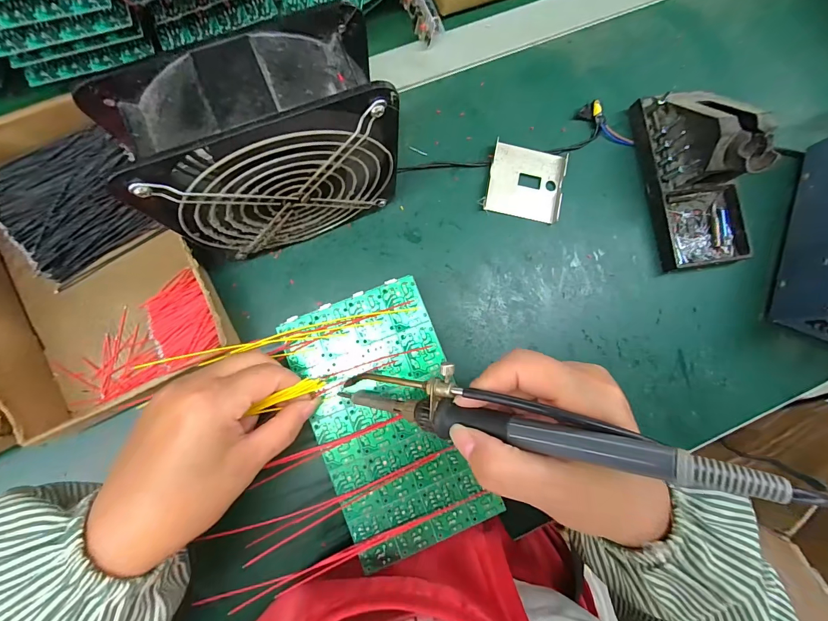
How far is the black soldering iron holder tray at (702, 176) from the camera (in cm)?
31.9
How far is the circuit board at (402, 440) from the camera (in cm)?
25.7
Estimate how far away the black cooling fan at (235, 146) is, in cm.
24.9
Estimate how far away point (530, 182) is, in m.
0.335
